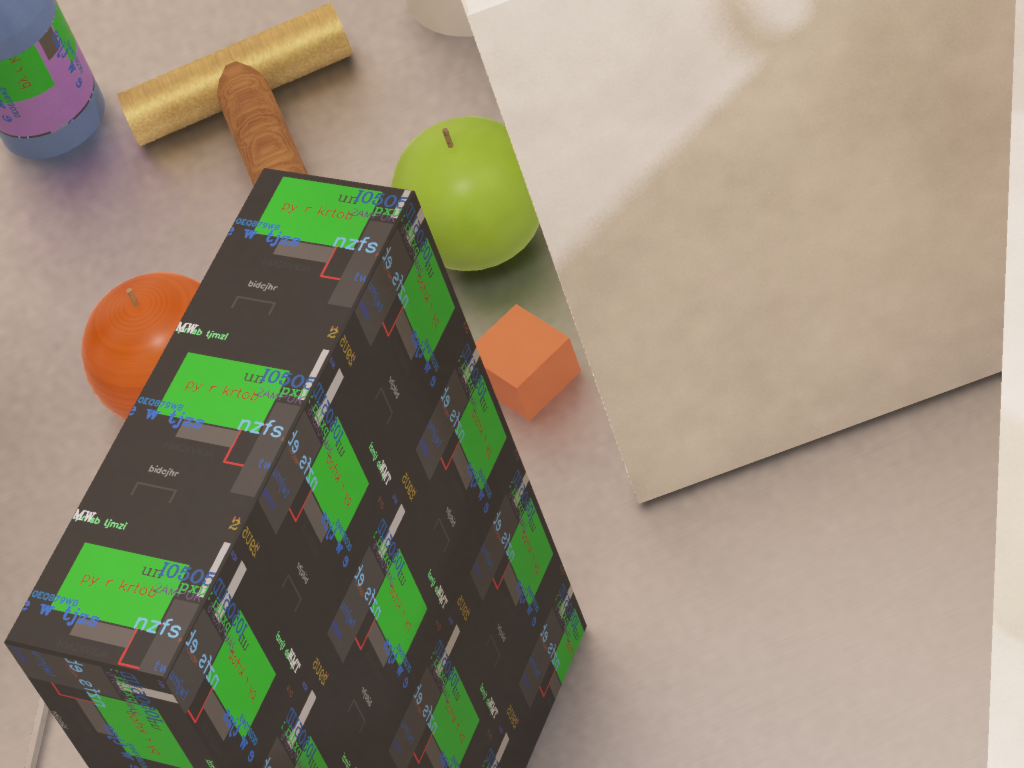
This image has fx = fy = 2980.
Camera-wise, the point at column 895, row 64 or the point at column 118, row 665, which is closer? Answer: The point at column 118, row 665 sits closer.
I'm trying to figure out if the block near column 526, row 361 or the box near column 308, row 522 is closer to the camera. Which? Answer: The closer one is the box.
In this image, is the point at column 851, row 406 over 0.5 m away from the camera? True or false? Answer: True.
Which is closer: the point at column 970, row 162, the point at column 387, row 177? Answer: I'd say the point at column 970, row 162.
